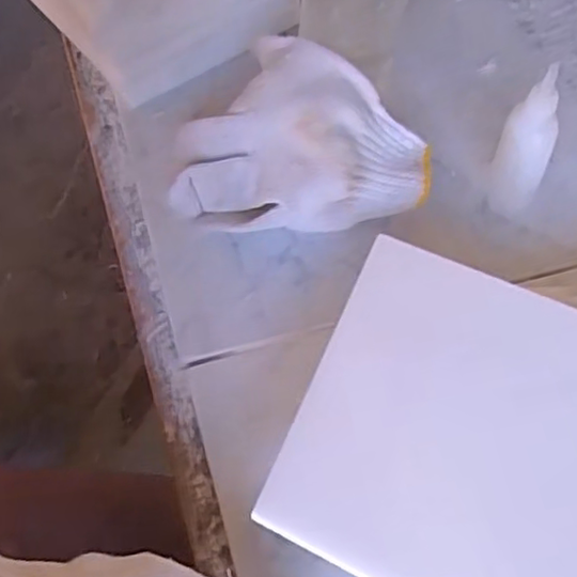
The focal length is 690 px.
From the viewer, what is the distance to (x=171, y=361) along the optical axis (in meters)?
0.385

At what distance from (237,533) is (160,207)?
0.184m

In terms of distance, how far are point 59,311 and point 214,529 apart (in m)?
1.020

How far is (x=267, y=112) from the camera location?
38.2 centimetres

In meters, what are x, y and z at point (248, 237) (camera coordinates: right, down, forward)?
(-0.026, -0.031, 0.404)

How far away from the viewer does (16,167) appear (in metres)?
1.424

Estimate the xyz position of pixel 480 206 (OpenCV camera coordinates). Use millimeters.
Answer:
(113, -52, 432)

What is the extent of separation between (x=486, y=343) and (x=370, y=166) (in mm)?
121

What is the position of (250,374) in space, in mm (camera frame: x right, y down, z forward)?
(-23, 44, 372)

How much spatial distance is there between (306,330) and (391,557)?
129 millimetres

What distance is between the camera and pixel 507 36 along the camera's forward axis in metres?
0.514

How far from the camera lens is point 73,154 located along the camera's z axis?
1.414 meters

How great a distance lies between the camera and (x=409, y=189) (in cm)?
40.3

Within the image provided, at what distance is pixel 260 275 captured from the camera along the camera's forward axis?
0.398 meters

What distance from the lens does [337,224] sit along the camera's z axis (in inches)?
16.12

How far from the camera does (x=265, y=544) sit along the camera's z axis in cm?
32.4
